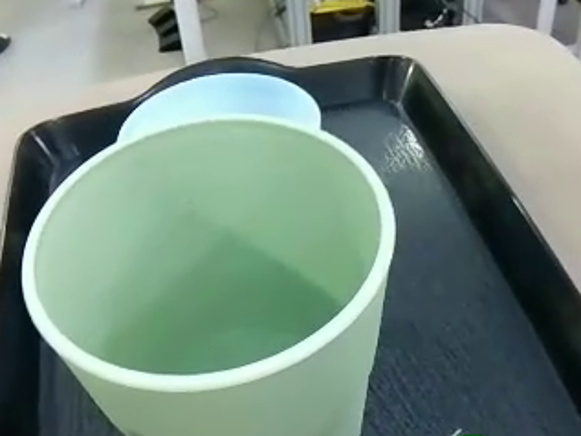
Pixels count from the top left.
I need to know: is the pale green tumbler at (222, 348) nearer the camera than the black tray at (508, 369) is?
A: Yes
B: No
A: Yes
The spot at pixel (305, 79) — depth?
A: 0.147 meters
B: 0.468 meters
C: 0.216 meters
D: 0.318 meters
B: 0.468 meters
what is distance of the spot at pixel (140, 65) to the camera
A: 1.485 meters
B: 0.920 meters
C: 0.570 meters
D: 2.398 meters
D: 2.398 meters
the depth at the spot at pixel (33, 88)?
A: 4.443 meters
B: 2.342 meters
B: 2.342 meters
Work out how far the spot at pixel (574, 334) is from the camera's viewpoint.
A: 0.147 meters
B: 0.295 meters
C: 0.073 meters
B: 0.295 meters
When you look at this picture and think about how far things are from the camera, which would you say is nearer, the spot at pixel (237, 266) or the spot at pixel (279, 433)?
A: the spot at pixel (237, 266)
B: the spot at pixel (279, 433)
B: the spot at pixel (279, 433)
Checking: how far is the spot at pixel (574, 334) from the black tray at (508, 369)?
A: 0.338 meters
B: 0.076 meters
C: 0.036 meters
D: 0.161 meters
C: 0.036 meters
